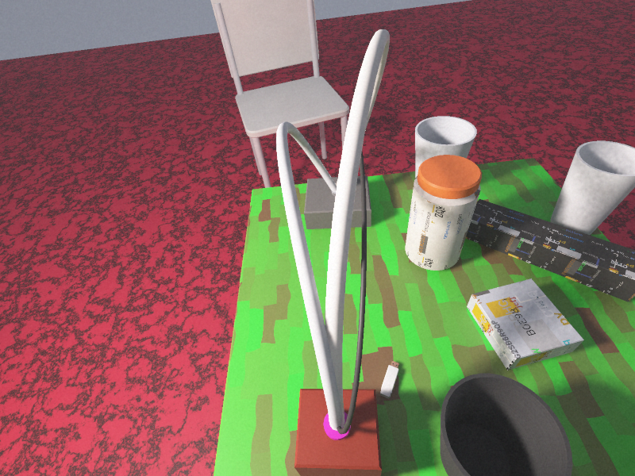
what depth is the jar @ x=441, y=210 at
Answer in a sentence.
From where the picture was taken, the jar @ x=441, y=210 is about 368mm away.

What's the as-the-crow-flies distance from the cup @ x=594, y=186 to the plug @ x=390, y=380? Answer in a sentence.
Going straight from the cup @ x=594, y=186 to the plug @ x=390, y=380 covers 335mm.

Work out how far the spot at pixel x=305, y=427 is from the jar @ x=441, y=210. Answer in a sentence.
Between the spot at pixel x=305, y=427 and the jar @ x=441, y=210, the distance is 256mm.

Checking: how far is the box @ x=522, y=324 from my camera right now? Answer in a sentence.
The z-distance from the camera to the box @ x=522, y=324 is 355mm.

Estimate how far from the lens the spot at pixel x=359, y=366 is. Answer in a sentence.
Along the camera's viewing axis, the spot at pixel x=359, y=366 is 226mm out.

